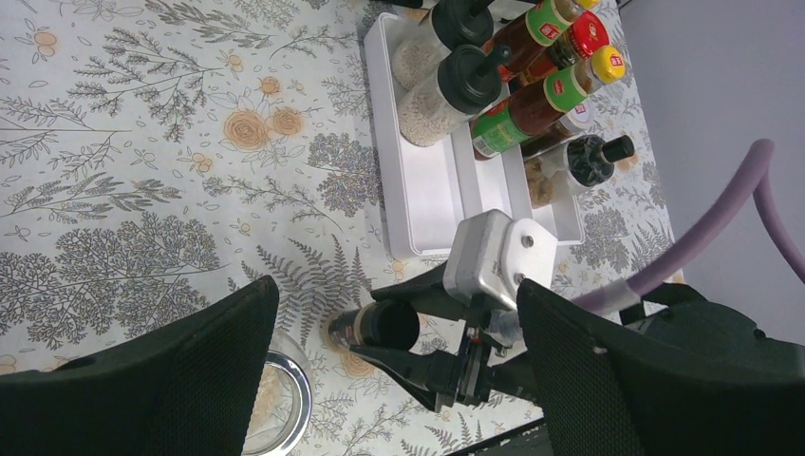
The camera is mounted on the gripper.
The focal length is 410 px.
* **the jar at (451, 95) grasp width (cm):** 5.7
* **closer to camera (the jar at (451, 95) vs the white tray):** jar
